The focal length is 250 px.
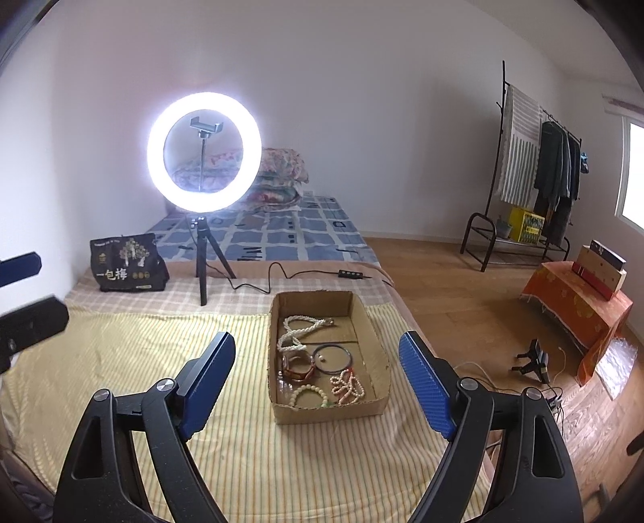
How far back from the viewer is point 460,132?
154.6 cm

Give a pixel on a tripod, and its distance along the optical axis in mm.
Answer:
(203,154), 438 mm

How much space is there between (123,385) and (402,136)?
78.24 inches

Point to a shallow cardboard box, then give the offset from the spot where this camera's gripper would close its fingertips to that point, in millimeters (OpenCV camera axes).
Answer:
(372,406), offset (75, 153, 164)

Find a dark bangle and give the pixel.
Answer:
(332, 357)

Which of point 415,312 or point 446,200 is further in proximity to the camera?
point 446,200

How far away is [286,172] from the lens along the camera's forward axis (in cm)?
115.0

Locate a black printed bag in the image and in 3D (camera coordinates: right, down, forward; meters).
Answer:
(127, 263), at (-0.497, -0.011, 0.512)

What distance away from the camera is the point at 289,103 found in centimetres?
141.0

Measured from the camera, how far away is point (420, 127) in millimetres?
1537

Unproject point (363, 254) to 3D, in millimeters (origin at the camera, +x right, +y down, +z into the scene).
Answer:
(167, -45, 876)

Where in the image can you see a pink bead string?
(347, 386)

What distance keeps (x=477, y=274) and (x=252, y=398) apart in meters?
1.712

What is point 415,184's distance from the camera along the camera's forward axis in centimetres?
176.2

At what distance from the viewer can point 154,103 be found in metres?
0.810

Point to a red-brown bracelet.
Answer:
(300, 368)

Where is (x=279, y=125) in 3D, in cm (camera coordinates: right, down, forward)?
(-25.1, -96.5, 147.9)

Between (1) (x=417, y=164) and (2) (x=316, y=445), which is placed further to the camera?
(1) (x=417, y=164)

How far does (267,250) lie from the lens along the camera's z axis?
0.853 m

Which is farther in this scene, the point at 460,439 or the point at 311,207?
the point at 311,207

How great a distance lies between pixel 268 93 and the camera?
1.355 metres

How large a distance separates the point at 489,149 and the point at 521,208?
59.7 centimetres

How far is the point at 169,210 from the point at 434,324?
1487mm
